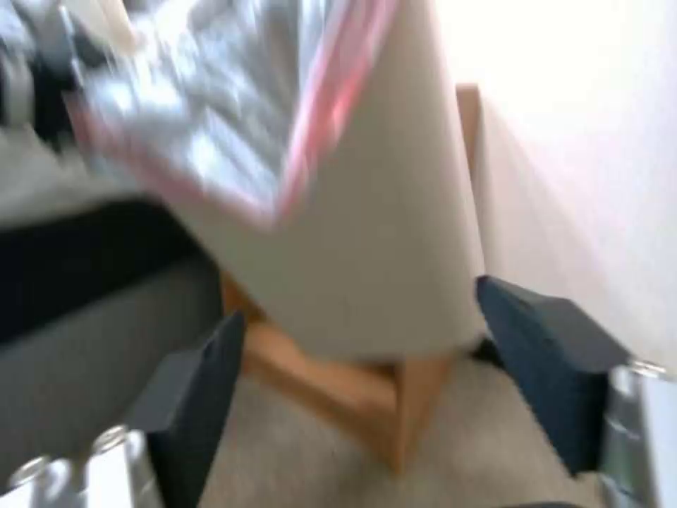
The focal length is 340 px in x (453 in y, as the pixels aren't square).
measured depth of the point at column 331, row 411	61.8 centimeters
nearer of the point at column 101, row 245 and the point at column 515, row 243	the point at column 101, row 245
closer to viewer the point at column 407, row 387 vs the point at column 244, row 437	the point at column 407, row 387
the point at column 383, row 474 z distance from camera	57.3 centimeters
